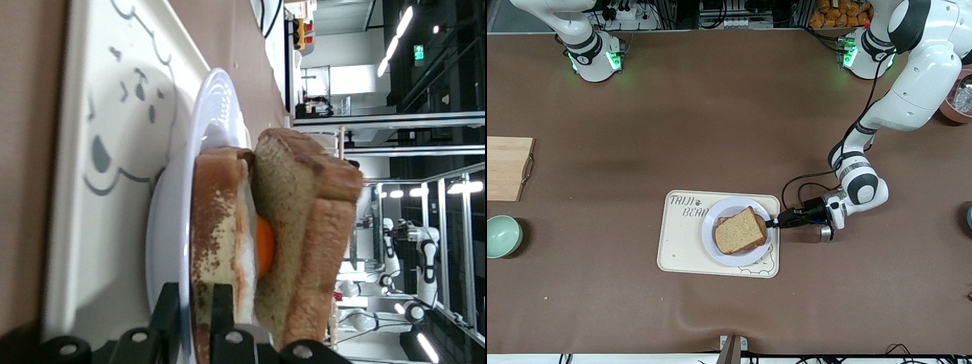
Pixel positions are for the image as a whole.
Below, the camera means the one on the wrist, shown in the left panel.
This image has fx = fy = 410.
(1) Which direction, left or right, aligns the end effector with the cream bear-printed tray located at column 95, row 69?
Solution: left
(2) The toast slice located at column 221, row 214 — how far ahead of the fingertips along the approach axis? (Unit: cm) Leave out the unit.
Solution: 0.9
